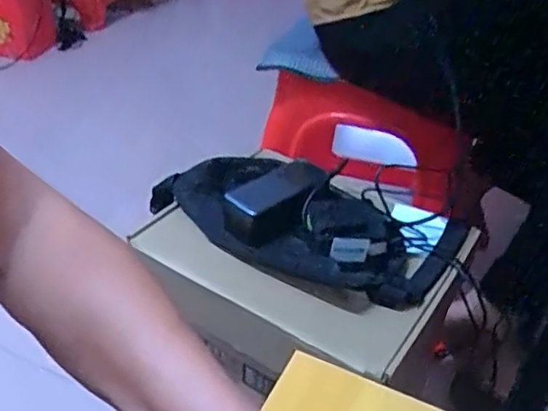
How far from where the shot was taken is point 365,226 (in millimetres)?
619

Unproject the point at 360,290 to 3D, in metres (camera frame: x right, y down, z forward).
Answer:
(0.086, 0.085, 0.580)

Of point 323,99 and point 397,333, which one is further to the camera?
point 323,99

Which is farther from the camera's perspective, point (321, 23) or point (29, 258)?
point (321, 23)

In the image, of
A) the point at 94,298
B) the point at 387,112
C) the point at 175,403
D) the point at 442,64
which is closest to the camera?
the point at 175,403

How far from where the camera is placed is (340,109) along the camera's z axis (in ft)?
2.809

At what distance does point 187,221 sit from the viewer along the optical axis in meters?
0.697

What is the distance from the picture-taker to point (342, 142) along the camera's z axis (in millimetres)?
908

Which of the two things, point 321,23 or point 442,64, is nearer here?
point 442,64

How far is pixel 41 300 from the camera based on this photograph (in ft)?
0.924

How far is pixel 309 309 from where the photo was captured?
0.609 metres

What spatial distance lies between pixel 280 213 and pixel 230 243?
0.076 m

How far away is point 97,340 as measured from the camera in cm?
26.8

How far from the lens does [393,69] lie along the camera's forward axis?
0.828 meters

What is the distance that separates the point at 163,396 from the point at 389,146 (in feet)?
2.199

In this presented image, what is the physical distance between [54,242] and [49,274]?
0.053 ft

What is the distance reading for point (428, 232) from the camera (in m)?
0.679

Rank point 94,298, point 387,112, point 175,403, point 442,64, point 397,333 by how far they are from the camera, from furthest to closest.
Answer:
point 387,112
point 442,64
point 397,333
point 94,298
point 175,403

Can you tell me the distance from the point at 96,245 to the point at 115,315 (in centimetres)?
4.2

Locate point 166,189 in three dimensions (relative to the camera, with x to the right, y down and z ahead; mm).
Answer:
(-132, -19, 710)

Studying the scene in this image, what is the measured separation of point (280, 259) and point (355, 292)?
0.088 m

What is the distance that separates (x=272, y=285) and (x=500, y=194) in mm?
634

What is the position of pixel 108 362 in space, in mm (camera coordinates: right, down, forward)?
(-76, 72, 266)
